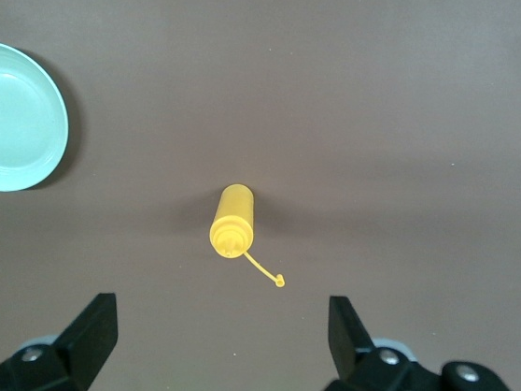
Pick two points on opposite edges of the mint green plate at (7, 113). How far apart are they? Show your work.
True size ≈ 19.2 cm
Edges: (8, 47), (8, 190)
Apparent size = 190 − 47 = 143 px
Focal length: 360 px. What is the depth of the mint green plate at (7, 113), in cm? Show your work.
Depth = focal length × true size / apparent size = 360 × 19.2 / 143 = 48.3 cm
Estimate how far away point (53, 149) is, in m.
0.498
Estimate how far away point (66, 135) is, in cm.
48.4
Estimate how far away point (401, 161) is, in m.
0.506
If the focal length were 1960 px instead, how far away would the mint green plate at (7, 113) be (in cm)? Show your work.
Depth = focal length × true size / apparent size = 1960 × 19.2 / 143 = 263.2 cm
